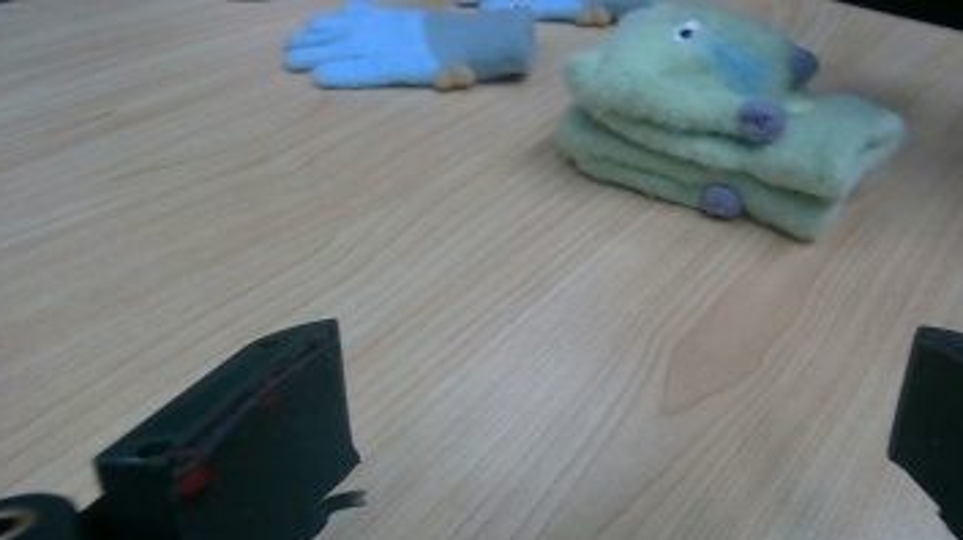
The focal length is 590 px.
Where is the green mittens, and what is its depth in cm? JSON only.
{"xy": [724, 115], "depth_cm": 20.1}
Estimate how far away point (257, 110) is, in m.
0.27
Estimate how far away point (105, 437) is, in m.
0.15
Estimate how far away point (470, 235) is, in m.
0.21
